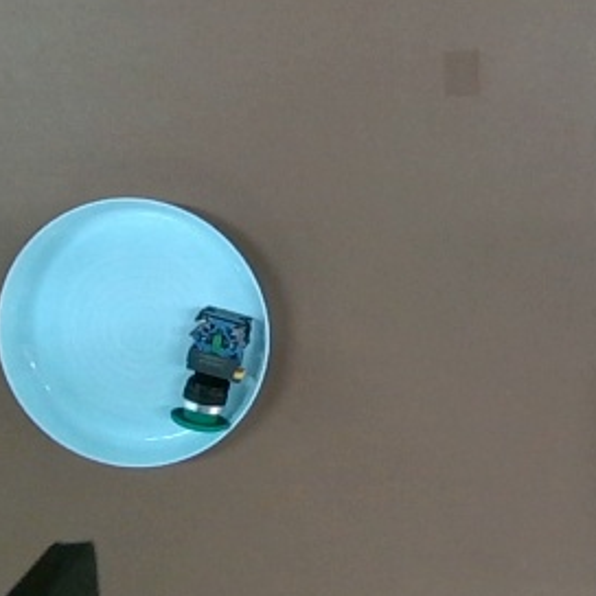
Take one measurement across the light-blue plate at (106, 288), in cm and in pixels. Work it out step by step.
Actual size ≈ 18.2 cm
Opposite edges: (133, 200), (133, 465)
Size in pixels = 465 - 200 = 265 px
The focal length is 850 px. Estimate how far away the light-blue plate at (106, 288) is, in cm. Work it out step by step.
Distance = focal length * actual size / size in pixels = 850 * 18.2 / 265 = 58.4 cm
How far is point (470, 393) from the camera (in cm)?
58.7
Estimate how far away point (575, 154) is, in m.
0.570
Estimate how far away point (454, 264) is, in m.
0.579
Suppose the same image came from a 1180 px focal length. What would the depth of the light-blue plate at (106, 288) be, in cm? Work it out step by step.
Distance = focal length * actual size / size in pixels = 1180 * 18.2 / 265 = 81.0 cm
